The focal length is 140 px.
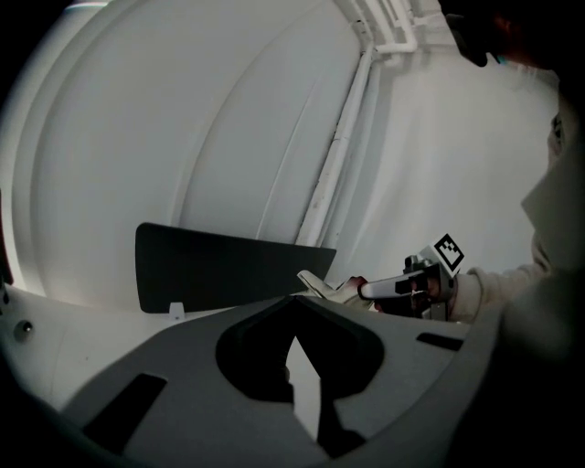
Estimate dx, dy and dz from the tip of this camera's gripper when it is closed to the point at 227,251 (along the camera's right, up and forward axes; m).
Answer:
(-0.181, 0.002, 0.229)

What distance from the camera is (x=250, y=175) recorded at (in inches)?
17.40

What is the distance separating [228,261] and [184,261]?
11.5cm

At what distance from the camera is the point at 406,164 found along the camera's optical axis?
30.64 inches

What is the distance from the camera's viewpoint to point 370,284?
189mm

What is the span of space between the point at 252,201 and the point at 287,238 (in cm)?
26.1

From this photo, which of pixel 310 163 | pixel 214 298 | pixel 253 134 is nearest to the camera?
pixel 214 298

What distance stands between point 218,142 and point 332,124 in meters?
0.598

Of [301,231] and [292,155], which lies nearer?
[292,155]

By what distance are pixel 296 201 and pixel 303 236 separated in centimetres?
17.2

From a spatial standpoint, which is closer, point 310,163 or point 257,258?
point 257,258

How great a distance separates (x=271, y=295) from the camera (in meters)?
0.517

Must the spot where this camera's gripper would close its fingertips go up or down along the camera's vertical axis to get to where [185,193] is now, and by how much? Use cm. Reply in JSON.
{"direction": "up", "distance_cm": 16.2}

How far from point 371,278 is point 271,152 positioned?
98.1 cm

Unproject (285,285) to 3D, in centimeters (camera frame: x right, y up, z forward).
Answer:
(-3.3, -22.6, 56.0)

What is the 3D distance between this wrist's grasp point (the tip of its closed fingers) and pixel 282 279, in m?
0.446

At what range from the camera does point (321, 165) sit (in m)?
0.660

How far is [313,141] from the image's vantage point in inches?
22.49

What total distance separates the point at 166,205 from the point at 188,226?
0.291ft

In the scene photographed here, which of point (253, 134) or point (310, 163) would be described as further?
point (310, 163)

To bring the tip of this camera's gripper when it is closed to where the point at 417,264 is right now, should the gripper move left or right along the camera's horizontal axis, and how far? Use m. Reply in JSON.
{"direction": "right", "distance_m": 0.208}

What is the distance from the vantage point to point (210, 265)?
0.319 m

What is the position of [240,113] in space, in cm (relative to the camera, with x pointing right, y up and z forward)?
(-16.3, 36.9, 33.5)

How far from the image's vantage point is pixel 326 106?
0.543m

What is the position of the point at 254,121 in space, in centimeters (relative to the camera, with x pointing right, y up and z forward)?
(-12.8, 36.7, 37.3)

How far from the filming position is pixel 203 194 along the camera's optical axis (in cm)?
35.7

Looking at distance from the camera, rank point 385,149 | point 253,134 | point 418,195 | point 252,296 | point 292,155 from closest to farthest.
point 253,134 → point 252,296 → point 292,155 → point 418,195 → point 385,149
